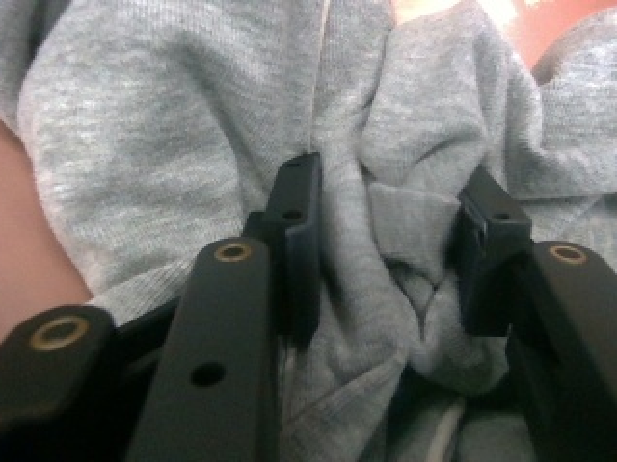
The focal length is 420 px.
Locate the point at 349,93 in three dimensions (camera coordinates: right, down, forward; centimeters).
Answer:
(1.1, -3.6, 10.9)

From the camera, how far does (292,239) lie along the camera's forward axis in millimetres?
80

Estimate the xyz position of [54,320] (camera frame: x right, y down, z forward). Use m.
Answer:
(-0.038, 0.014, 0.067)

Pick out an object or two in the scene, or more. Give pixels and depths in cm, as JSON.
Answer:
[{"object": "fabric", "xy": [180, 145], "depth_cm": 10.0}]

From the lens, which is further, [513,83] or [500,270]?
[513,83]

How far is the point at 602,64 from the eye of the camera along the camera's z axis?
10.6cm

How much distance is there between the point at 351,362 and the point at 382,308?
0.52 inches

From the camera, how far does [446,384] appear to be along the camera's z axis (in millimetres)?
92

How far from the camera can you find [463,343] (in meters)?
0.090

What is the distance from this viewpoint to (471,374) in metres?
0.089

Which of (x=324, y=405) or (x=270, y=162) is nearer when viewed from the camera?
(x=324, y=405)

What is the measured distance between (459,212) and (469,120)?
2.2cm

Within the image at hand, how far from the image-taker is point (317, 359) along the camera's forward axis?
9.0cm

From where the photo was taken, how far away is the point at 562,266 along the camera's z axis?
70 millimetres

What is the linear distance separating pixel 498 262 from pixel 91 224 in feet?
0.286

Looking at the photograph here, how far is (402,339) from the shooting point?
9.0 cm
